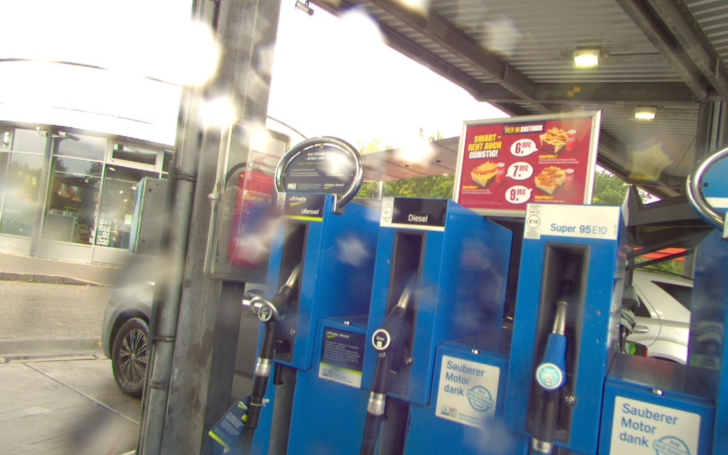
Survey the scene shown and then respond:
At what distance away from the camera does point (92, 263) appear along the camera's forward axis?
13.3m

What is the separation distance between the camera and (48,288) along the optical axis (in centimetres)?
903

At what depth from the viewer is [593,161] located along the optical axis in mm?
1147

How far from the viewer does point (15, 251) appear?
44.3 feet

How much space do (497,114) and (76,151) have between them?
18548 millimetres

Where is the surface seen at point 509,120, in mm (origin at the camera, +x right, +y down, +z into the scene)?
(393, -277, 1203)

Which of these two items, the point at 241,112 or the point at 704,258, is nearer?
the point at 704,258

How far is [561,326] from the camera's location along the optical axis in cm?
217

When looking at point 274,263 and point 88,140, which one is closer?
point 274,263

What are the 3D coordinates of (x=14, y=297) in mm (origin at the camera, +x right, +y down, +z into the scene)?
(-5938, 1150, 7803)

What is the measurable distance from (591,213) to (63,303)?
8.85 metres

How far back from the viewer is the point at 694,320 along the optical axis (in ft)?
4.31

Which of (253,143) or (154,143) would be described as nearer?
(253,143)

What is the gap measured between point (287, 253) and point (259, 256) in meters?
0.15

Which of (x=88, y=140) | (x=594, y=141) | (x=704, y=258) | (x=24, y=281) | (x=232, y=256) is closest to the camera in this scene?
(x=704, y=258)

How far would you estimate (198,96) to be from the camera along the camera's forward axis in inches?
81.5

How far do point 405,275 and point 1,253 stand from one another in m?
15.7

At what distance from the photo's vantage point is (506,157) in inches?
50.5

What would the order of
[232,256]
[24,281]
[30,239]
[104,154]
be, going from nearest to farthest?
[232,256], [24,281], [30,239], [104,154]

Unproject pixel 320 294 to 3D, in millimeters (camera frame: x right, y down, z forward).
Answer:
(-284, 426, 2916)

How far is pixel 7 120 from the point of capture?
1346cm

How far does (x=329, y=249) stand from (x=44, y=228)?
49.6 ft

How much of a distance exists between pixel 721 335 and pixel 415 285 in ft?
3.35
